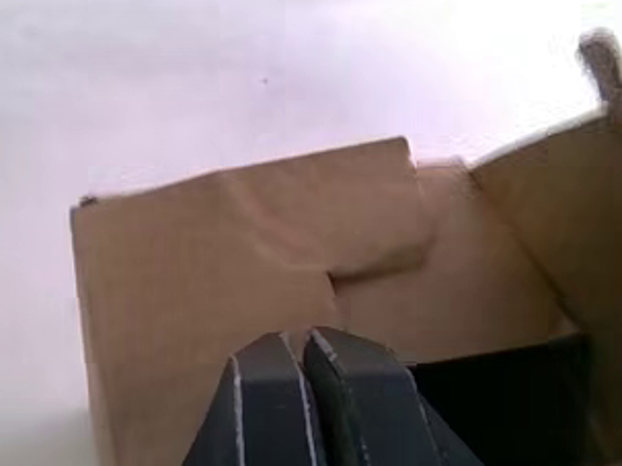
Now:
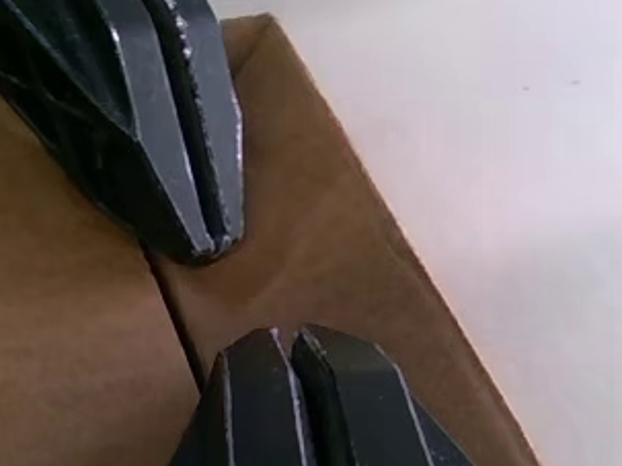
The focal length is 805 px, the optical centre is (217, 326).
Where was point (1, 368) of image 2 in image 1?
out of view
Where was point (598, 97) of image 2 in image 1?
out of view
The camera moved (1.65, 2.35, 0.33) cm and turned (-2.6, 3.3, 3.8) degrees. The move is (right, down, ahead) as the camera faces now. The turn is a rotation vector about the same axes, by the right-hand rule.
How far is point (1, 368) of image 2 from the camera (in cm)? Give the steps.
Same point in image 1: out of view, so can't triangulate
Depth by eye ≈ 9.9 cm
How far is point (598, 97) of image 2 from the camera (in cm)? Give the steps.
Same point in image 1: out of view, so can't triangulate
Depth by eye ≈ 22.2 cm
